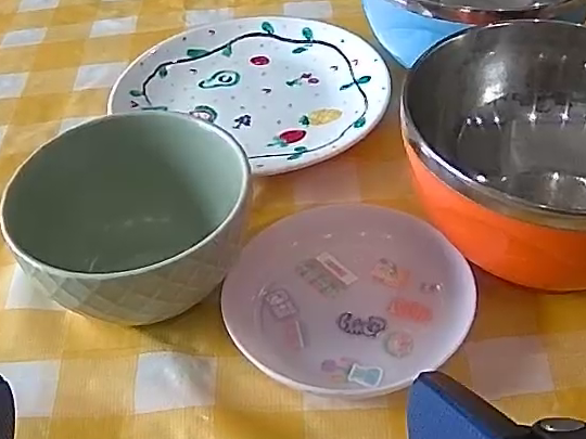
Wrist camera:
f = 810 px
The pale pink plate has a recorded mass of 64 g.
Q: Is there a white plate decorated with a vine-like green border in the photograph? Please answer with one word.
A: Yes
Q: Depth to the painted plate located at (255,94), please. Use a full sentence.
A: The distance between the lens and the painted plate located at (255,94) is 42.2cm.
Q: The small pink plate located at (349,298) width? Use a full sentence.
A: The small pink plate located at (349,298) has a width of 9.8cm.
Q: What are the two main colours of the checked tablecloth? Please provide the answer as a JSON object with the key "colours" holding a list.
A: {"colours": ["yellow", "white"]}
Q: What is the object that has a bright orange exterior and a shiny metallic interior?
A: A bowl
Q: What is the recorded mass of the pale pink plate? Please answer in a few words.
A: 64 g
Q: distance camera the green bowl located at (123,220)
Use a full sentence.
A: The depth of the green bowl located at (123,220) is 34.2cm.
